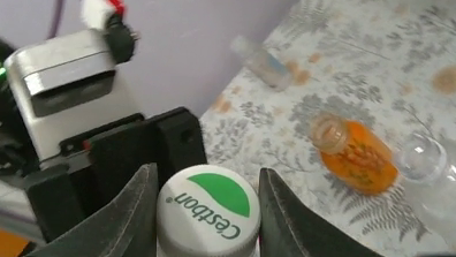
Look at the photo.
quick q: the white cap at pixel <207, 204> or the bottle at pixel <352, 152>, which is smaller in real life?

The white cap

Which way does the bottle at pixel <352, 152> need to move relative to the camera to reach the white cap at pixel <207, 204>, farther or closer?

Closer

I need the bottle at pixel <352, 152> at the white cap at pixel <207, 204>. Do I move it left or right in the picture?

Left

